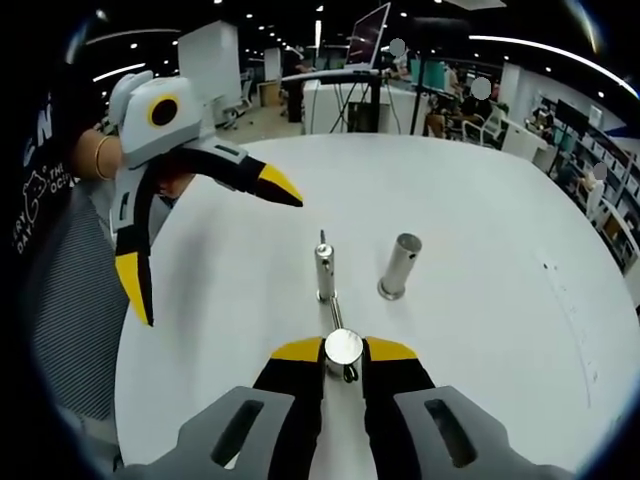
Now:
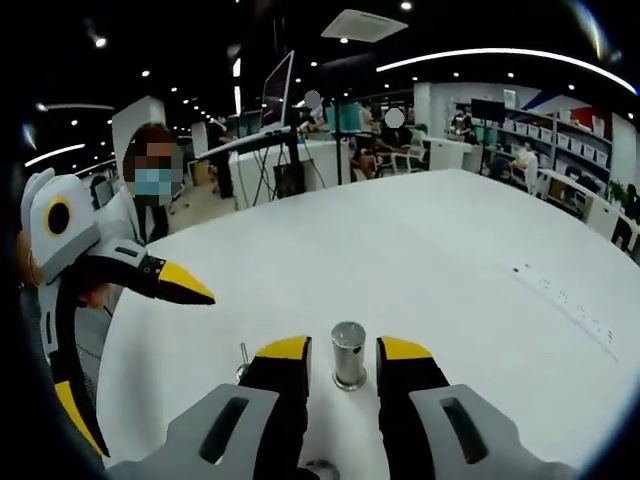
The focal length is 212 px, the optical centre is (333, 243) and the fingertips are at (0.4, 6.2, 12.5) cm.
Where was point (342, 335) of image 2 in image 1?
[404, 241]
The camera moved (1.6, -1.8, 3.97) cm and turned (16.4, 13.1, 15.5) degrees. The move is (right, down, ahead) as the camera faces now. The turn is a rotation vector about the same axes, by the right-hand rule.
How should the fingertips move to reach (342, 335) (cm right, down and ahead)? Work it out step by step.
Match in image 1: (404, 241)
Lens distortion: too large to triangulate
Depth ≈ 10.9 cm
Right of the camera ≈ 0.5 cm
Down from the camera ≈ 5.0 cm
Offset = (right, down, depth) - fingertips = (0.5, 5.0, 10.9) - (0.4, 6.2, 12.5) = (0.1, -1.2, -1.6) cm
Between the fingers? maybe
